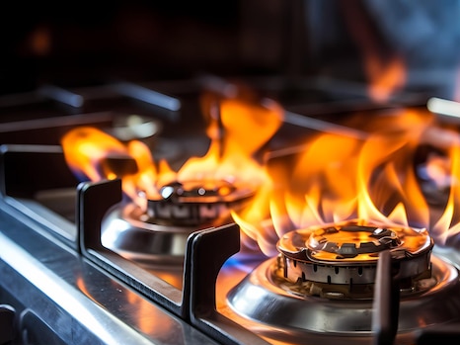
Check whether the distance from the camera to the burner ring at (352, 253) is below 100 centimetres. yes
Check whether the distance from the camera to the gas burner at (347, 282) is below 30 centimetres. no
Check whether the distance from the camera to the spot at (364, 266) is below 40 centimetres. no
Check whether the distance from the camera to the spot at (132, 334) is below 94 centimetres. yes
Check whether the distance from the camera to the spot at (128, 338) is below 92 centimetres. yes
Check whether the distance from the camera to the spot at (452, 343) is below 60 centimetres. yes
